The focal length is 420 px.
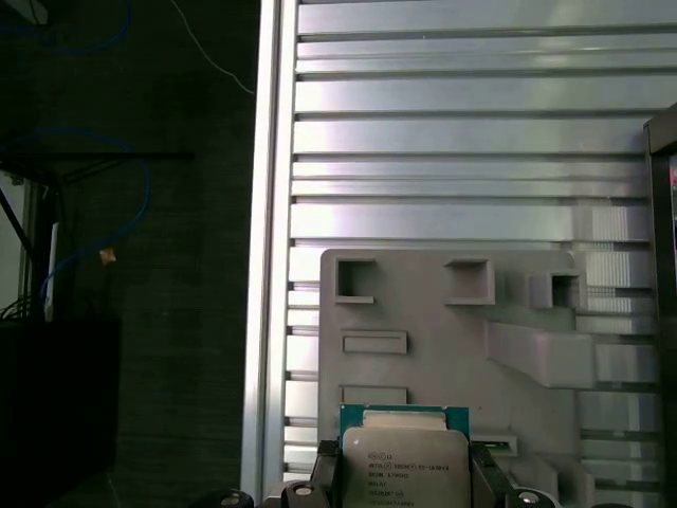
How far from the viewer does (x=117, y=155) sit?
1183 mm

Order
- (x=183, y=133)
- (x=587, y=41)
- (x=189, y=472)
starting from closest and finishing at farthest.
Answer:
(x=587, y=41), (x=189, y=472), (x=183, y=133)

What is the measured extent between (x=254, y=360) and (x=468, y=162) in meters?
0.262

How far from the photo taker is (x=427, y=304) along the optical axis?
0.361 metres

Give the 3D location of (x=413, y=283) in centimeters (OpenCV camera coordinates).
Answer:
(6.4, 2.1, 36.4)

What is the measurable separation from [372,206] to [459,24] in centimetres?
19.0

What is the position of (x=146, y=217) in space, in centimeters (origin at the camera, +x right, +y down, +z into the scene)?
(-58.6, -12.6, 126.7)

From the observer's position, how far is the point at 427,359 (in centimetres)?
35.7

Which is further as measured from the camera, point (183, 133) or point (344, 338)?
point (183, 133)

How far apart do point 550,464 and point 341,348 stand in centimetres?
19.2

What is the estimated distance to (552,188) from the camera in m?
0.369

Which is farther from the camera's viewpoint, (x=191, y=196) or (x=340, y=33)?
(x=191, y=196)

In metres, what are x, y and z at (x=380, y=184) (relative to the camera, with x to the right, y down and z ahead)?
(0.038, -0.068, 0.383)

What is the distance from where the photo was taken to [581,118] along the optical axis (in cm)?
37.3

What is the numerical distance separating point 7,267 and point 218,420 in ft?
2.365

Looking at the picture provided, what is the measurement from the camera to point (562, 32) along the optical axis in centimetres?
38.1

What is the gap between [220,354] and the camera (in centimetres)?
120.3

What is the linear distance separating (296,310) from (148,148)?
113.2 cm

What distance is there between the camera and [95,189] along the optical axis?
1286mm

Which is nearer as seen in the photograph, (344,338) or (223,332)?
(344,338)

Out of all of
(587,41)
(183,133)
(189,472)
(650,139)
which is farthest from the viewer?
(183,133)

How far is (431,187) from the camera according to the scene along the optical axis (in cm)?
37.9

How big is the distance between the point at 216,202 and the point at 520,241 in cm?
104.2
